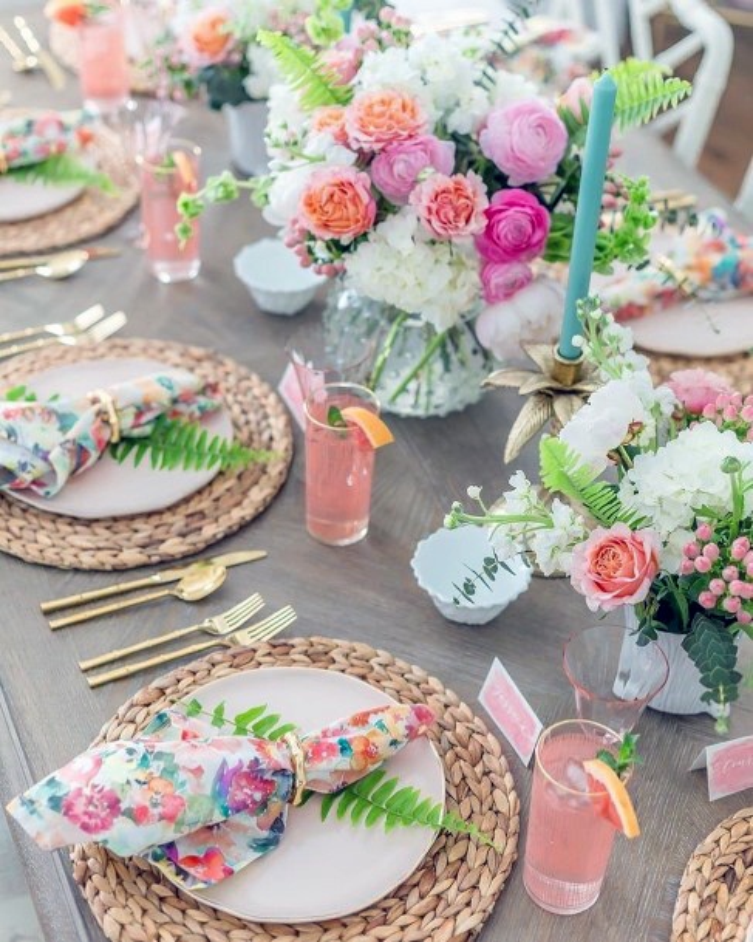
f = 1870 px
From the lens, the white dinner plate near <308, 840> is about 1.5 meters away.
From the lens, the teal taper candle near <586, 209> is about 1.6 meters away.
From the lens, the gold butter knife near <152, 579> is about 1.7 meters away.
